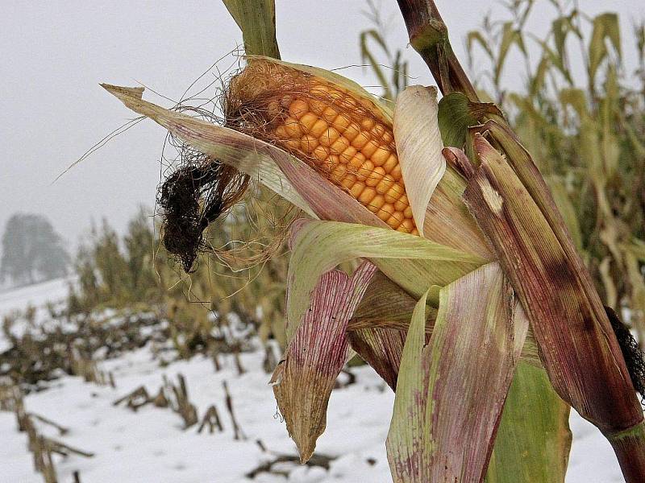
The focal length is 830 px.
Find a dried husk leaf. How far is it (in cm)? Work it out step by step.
Position in the image: (218, 144)
Opposite edges: (104, 84), (314, 214)
Apparent span = sqrt((314 - 104)^2 + (214 - 84)^2) = 247 px
Physical span: about 12.1 cm
Depth = focal length * physical span / apparent span = 830 * 12.1 / 247 = 40.7 cm
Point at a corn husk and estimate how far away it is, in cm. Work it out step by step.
Position in the image: (318, 355)
Opposite edges: (301, 460), (362, 263)
Apparent span = sqrt((362 - 301)^2 + (460 - 263)^2) = 206 px
Physical span: about 10.1 cm
Depth = focal length * physical span / apparent span = 830 * 10.1 / 206 = 40.7 cm
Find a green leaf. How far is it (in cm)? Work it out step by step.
Position in the image: (372, 246)
Opposite edges: (289, 264), (482, 259)
Apparent span = sqrt((482 - 289)^2 + (264 - 259)^2) = 193 px
Physical span: about 9.1 cm
Depth = focal length * physical span / apparent span = 830 * 9.1 / 193 = 39.1 cm
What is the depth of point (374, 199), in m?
0.427
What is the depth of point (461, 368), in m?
0.362
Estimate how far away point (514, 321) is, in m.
0.368
